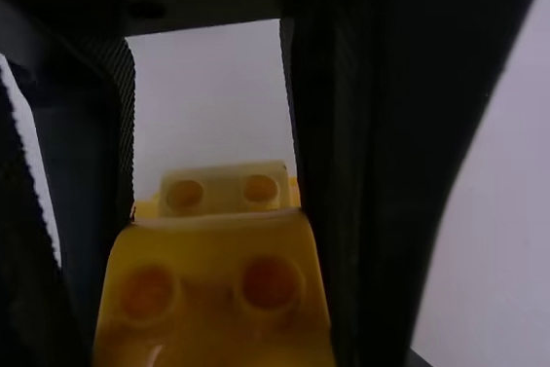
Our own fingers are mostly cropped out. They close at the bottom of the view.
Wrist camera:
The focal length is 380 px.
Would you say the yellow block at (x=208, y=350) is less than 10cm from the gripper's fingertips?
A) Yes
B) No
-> A
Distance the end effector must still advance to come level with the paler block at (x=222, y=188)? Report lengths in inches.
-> 0.3in
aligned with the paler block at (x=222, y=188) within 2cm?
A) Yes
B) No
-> B
